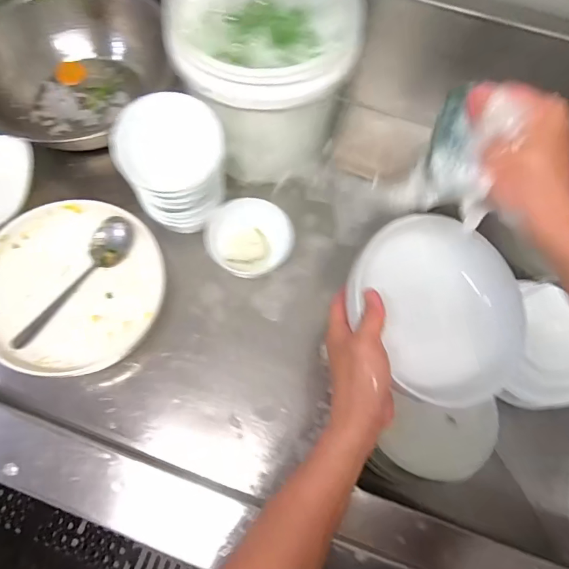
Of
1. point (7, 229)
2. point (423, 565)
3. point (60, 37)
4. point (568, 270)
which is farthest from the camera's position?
point (60, 37)

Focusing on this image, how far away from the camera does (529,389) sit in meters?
0.78

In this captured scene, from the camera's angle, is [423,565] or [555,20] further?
[555,20]

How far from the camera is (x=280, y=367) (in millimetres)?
516

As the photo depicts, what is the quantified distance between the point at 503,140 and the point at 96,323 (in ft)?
1.55

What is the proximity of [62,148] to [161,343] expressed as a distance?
336 mm

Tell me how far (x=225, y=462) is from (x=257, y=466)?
0.04m

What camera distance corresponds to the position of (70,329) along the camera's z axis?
0.50 m

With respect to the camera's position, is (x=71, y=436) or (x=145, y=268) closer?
(x=71, y=436)

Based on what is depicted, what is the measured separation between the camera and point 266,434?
487mm

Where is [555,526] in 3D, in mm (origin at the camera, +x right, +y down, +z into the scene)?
(483, 433, 760)

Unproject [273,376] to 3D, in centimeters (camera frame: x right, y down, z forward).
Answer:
(-1.4, 11.5, 51.0)

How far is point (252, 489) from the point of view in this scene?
0.46 metres

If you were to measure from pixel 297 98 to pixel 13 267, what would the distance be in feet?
1.35

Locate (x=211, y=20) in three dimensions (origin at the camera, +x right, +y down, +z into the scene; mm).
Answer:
(-90, -321, 497)

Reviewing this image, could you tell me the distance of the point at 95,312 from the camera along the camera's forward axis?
1.682ft

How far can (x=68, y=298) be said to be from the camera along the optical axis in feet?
1.70

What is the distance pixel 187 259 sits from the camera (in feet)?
1.91

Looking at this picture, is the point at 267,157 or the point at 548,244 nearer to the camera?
the point at 548,244

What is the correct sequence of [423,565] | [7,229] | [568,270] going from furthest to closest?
1. [7,229]
2. [423,565]
3. [568,270]

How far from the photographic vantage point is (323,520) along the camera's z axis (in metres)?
0.34

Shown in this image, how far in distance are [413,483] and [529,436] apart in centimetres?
26.7

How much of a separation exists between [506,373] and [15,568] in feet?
4.40
